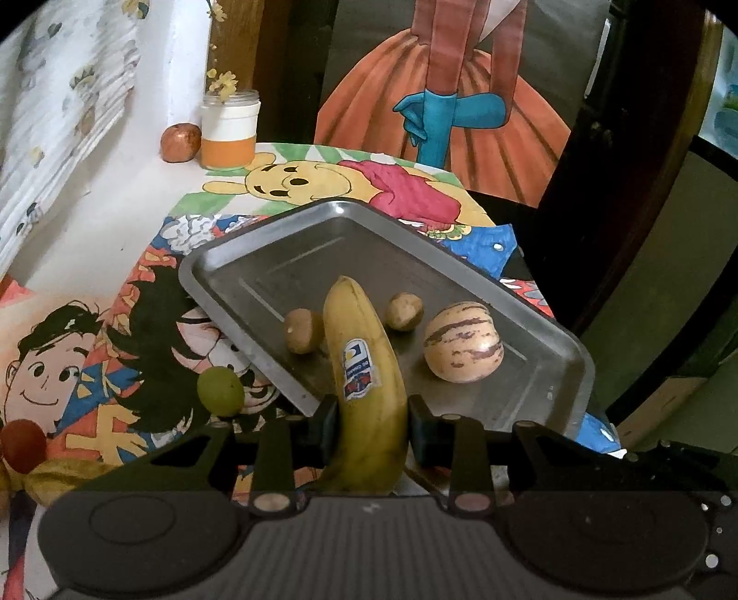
(1) Which way must the camera pan, left or right, for the green fruit @ (220, 391) to arrive at the middle of the frame?
Solution: left
(2) If a hook dragged the green fruit @ (220, 391) horizontally until it lined up with the picture's centre, would it move left or right?
Solution: right
(3) If the striped cream melon @ (464, 342) were knocked directly away from the reddish fruit @ (181, 142), would it slide toward the right or left edge of the picture?
Solution: right
(4) If a laser dot intended for the striped cream melon @ (464, 342) fell on the reddish fruit @ (181, 142), would the dot be off to the left or right of where it should be?
Solution: left
